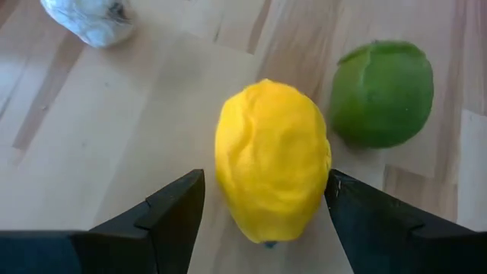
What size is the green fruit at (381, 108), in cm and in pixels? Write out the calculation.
Real size ≈ 4.8 cm
Endpoints: (381, 41), (381, 148)
Size in pixels = 148 - 41 = 107 px
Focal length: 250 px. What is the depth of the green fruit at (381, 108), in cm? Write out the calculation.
Distance from the camera = focal length × real size / size in pixels = 250 × 4.8 / 107 = 11.2 cm
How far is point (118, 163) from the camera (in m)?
0.121
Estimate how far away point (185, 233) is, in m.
0.080
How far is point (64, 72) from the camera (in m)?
0.130
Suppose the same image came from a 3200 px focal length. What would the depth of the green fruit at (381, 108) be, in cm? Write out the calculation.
Distance from the camera = focal length × real size / size in pixels = 3200 × 4.8 / 107 = 143.6 cm
